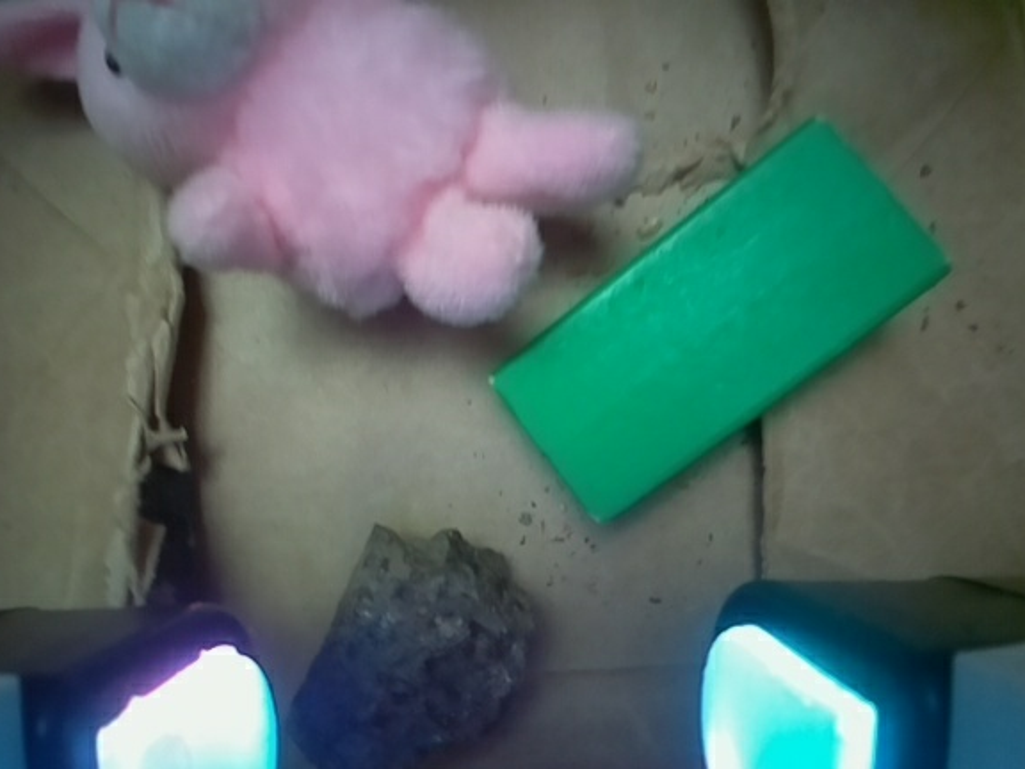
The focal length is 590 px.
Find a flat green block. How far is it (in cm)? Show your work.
Position in the image: (721, 340)
Edge pixels: (543, 453), (888, 190)
Apparent size = √((888 - 543)² + (453 - 190)²) = 434 px
Physical size ≈ 6.0 cm
Depth = focal length · physical size / apparent size = 590 · 6.0 / 434 = 8.2 cm
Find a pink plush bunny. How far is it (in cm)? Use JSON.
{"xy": [346, 141], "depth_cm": 7.3}
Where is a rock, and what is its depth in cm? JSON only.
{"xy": [422, 657], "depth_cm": 8.4}
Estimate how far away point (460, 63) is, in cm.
7.4
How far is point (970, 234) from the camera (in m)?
0.093
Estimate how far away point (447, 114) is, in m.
0.073
